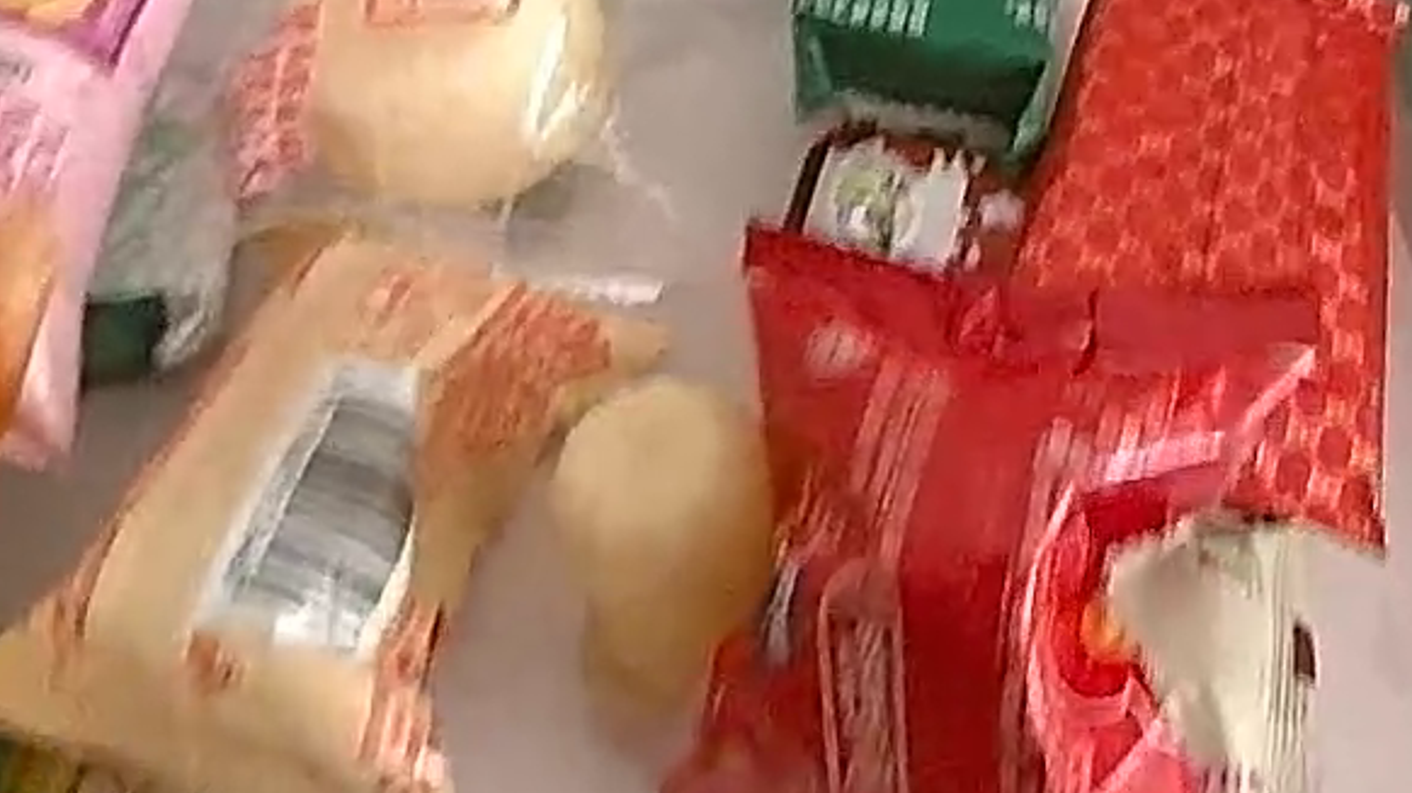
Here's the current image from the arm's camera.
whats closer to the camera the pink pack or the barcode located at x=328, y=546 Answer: That would be the barcode.
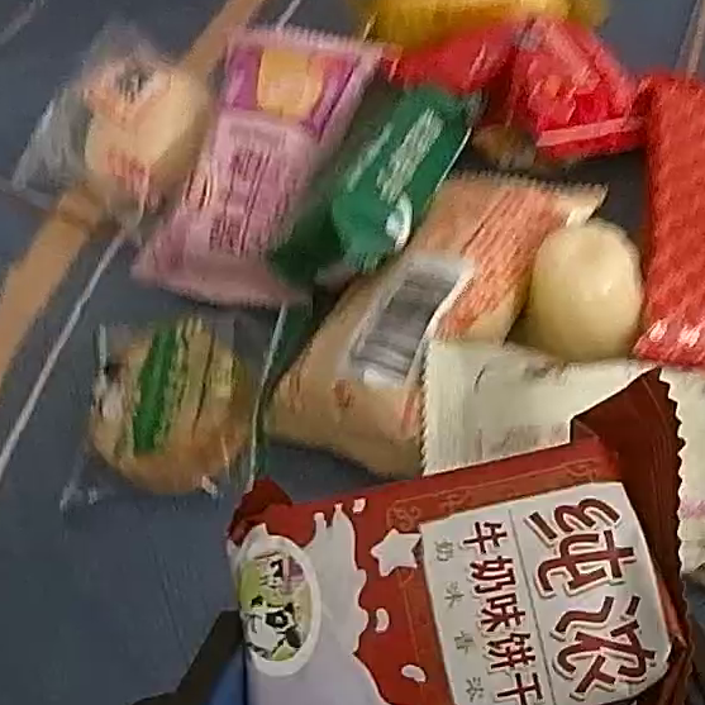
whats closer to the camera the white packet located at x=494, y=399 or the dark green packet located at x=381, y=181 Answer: That would be the white packet.
